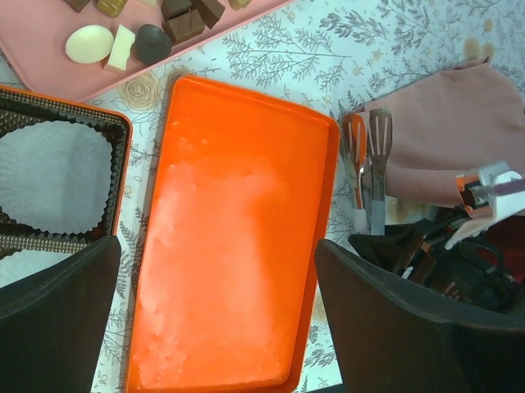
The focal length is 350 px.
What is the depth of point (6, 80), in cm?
28.1
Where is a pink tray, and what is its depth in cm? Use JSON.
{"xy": [32, 24], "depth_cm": 28.2}
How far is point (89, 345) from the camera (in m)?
0.11
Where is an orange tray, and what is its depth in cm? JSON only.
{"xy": [244, 183], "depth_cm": 37.7}
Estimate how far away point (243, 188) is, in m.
0.38
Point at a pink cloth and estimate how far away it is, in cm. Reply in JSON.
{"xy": [464, 128], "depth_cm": 48.6}
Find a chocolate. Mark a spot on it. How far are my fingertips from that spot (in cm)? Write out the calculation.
Where the fingertips would meet: pixel (218, 245), depth ~ 14.9 cm
Chocolate: pixel (153, 42), depth ~ 30.4 cm
Forward = object depth - fingertip depth = 30.4 - 14.9 = 15.5 cm
Right of the fingertips ~ -5.9 cm
Down from the fingertips ~ -15.6 cm
Total distance = sqrt(forward**2 + right**2 + down**2) = sqrt(15.5**2 + (-5.9)**2 + (-15.6)**2) = 22.8 cm
